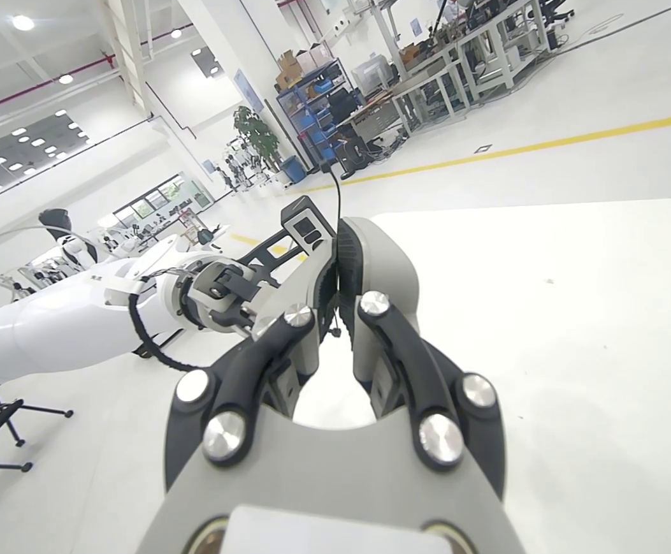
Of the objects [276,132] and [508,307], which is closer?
[508,307]

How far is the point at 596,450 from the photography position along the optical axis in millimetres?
254

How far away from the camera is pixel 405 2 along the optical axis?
3.79m

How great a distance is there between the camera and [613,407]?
26.6 centimetres

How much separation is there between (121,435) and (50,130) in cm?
660.9

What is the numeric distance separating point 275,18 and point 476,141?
12.286ft

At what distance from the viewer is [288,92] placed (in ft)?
13.20

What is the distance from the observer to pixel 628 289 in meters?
0.32

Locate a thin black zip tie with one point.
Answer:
(339, 201)

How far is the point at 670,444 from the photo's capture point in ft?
0.76

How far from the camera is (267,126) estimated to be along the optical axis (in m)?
4.69

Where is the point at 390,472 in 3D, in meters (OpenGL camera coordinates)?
(0.011, -0.037, -0.062)

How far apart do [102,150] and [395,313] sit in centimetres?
780.5

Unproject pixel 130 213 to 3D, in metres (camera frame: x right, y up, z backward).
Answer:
(-4.264, 1.348, -5.737)

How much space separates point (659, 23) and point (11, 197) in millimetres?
9595

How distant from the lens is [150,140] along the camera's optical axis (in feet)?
19.22

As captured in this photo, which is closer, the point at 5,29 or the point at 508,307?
the point at 508,307

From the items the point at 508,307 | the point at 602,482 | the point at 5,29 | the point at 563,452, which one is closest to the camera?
the point at 602,482
